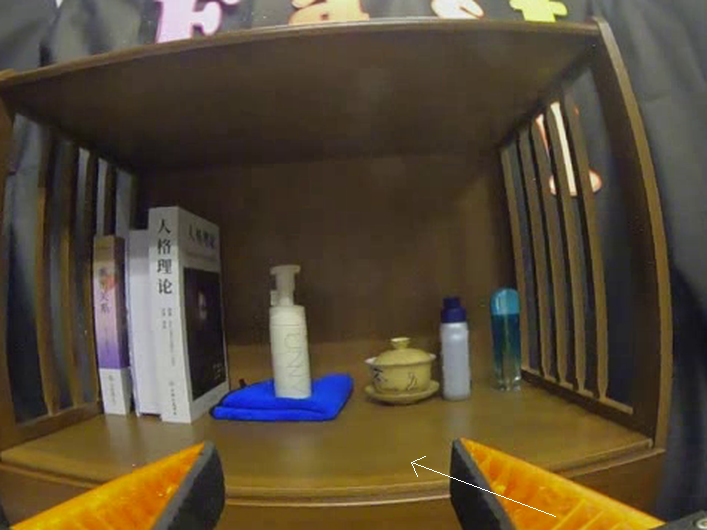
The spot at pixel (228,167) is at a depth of 67.3cm.
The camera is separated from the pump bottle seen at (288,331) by 55.4cm.
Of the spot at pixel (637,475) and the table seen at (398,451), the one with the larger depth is the table seen at (398,451).
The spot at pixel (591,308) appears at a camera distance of 41.4cm.
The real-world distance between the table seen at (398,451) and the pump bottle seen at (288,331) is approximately 22.2cm.
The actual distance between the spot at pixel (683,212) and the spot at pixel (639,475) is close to 98.3cm.
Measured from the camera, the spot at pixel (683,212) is 99.9cm away.
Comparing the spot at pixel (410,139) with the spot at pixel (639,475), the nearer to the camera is the spot at pixel (639,475).
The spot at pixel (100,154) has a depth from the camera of 55.2cm.
